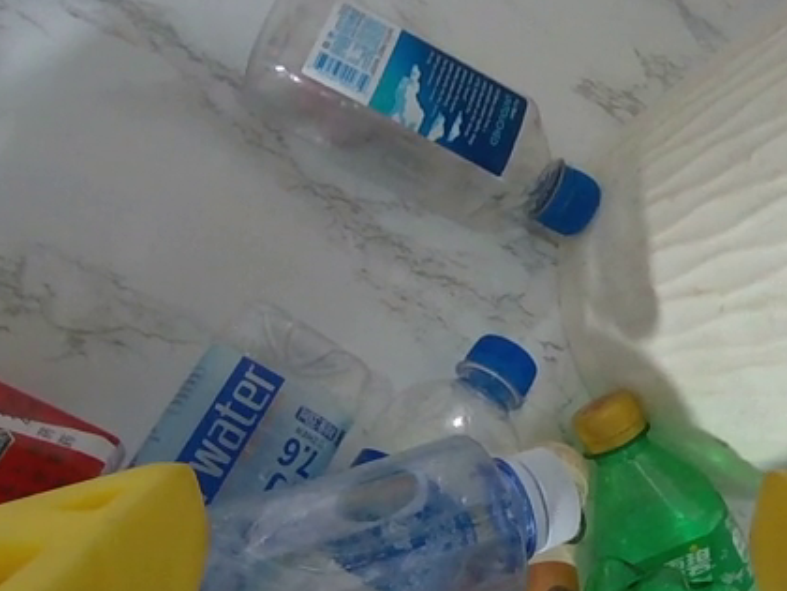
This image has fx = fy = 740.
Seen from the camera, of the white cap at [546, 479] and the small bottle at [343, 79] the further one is the small bottle.
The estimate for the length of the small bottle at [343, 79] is 6 inches.
